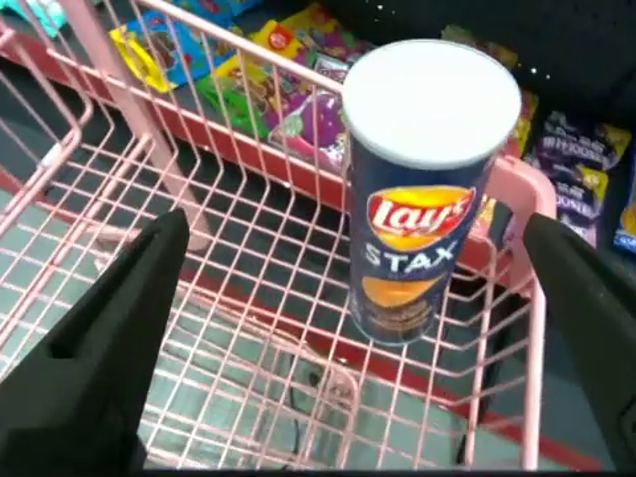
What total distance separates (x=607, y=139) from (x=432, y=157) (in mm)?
559

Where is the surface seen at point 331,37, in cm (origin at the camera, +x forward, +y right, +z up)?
(62.9, 2.2, 29.3)

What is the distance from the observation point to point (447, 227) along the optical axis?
19.6 centimetres

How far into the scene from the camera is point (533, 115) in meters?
0.607

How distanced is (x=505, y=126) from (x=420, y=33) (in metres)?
0.539

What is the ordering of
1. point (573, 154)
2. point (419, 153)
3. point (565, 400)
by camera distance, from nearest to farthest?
point (419, 153) → point (573, 154) → point (565, 400)

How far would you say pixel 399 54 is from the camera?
18.2 centimetres

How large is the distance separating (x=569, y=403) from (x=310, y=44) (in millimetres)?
808

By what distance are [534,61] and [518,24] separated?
60 mm

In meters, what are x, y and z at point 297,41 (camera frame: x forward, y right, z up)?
(0.598, -0.027, 0.272)

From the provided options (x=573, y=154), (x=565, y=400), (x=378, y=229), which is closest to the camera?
(x=378, y=229)

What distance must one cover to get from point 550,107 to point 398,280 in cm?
54.3

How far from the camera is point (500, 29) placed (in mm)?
580

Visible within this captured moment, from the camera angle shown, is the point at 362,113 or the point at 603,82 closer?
the point at 362,113

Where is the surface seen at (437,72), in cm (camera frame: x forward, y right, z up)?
(17.6, 5.0, 6.8)

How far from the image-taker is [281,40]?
1.942 feet

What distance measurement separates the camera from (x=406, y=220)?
0.190 m

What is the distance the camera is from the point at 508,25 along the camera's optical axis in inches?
22.50

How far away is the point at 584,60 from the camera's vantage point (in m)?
0.566

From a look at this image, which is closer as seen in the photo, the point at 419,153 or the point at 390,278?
the point at 419,153

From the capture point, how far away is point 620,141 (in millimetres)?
572

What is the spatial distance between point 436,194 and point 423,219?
0.017 meters
